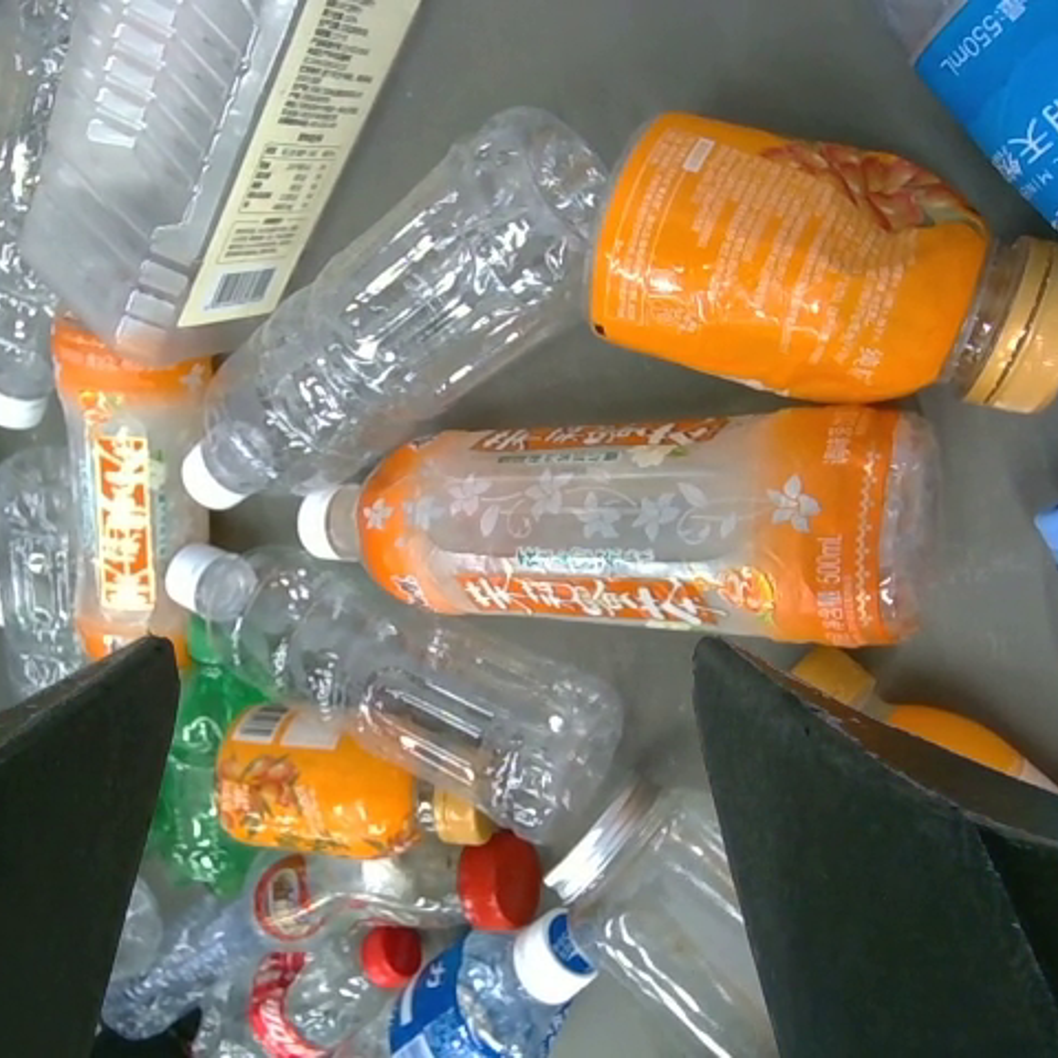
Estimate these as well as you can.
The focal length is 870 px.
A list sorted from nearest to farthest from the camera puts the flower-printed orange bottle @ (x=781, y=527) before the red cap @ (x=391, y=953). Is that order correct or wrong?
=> correct
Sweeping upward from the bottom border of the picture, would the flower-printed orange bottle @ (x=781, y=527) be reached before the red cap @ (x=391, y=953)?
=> no
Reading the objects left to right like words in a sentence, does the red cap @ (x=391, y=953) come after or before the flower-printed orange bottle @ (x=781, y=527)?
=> before
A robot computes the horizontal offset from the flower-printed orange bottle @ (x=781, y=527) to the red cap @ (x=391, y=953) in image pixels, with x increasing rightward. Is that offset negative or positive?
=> negative
